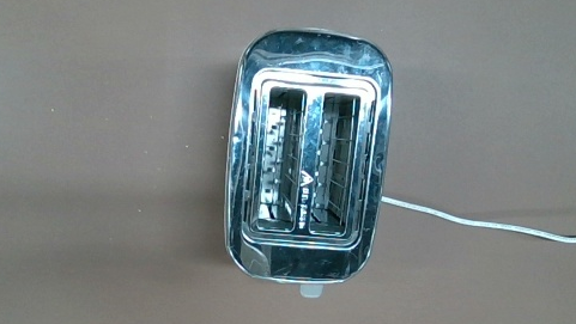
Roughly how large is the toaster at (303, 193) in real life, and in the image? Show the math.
True size: about 24.7 cm
Opposite edges: (295, 282), (318, 32)
Size in pixels = sqrt((318 - 295)^2 + (282 - 32)^2) = 251 px
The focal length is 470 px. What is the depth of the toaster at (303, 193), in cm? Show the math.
Depth = focal length * true size / size in pixels = 470 * 24.7 / 251 = 46.3 cm
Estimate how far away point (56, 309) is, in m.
0.65
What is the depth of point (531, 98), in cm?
63.3
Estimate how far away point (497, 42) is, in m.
0.62
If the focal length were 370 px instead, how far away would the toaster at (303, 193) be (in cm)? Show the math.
Depth = focal length * true size / size in pixels = 370 * 24.7 / 251 = 36.4 cm
